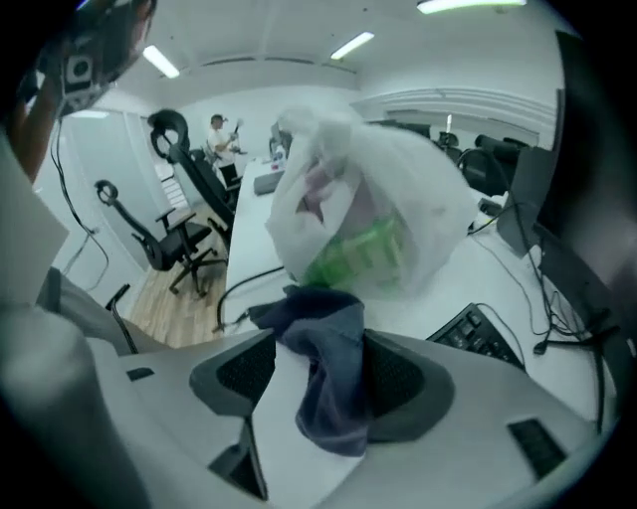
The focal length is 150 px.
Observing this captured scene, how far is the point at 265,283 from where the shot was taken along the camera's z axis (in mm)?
209

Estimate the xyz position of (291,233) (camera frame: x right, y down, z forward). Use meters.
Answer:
(-0.024, -0.021, 0.131)

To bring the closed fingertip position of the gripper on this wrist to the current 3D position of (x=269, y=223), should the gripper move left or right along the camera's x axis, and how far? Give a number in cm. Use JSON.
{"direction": "left", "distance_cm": 3.9}

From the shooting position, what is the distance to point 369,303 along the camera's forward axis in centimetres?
17.3

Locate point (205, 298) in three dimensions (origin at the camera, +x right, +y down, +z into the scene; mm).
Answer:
(-938, 349, 1054)

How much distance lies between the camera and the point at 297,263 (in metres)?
0.145

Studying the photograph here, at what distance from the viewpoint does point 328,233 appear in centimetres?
12.8

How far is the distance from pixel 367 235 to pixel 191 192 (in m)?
4.120

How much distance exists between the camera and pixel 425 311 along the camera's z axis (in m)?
0.155

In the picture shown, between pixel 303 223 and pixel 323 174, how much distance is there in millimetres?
53

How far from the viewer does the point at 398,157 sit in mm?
95

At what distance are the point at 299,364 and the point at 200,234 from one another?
129.7 centimetres

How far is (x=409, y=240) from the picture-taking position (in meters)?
0.116

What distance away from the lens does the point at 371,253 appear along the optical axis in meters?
0.129

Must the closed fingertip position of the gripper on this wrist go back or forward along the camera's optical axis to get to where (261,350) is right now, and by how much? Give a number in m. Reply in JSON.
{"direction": "back", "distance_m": 0.034}

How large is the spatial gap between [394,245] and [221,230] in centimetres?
71.6

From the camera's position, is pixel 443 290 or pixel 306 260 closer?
pixel 306 260

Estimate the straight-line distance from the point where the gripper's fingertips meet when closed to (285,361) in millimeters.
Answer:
62

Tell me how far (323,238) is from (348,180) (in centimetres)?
5.6

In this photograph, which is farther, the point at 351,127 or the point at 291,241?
the point at 291,241

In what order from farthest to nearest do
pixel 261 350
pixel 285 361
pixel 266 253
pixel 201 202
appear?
pixel 201 202 → pixel 266 253 → pixel 285 361 → pixel 261 350

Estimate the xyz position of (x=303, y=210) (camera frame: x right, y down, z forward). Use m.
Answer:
(-0.014, -0.042, 0.131)

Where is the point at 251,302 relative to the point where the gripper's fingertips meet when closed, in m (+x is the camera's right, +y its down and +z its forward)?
(-0.082, 0.008, 0.079)

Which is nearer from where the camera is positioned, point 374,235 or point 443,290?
point 374,235

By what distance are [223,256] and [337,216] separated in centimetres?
164.2

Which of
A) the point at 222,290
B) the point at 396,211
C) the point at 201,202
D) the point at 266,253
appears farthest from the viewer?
the point at 201,202

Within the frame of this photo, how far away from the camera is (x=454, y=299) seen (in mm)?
159
